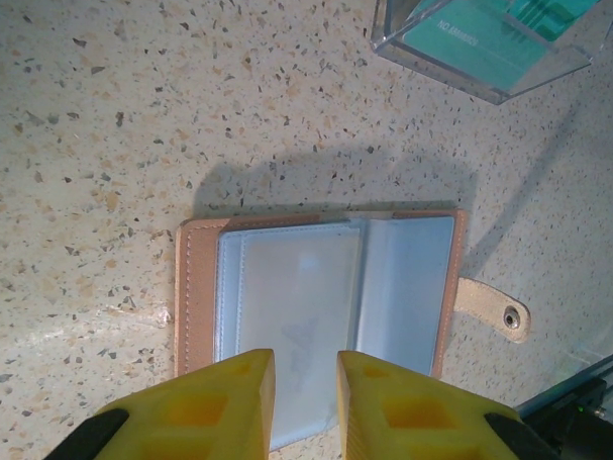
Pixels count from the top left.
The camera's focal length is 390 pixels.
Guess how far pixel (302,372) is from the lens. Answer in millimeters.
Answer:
Roughly 163 millimeters from the viewpoint.
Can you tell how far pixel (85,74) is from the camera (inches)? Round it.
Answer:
About 4 inches.
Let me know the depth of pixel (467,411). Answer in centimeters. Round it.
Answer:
Looks like 6 centimeters.
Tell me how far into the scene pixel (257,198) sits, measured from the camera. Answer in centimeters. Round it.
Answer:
It's 15 centimeters away.
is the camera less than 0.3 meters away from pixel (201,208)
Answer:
Yep.
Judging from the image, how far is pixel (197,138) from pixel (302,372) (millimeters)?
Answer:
~101 millimeters
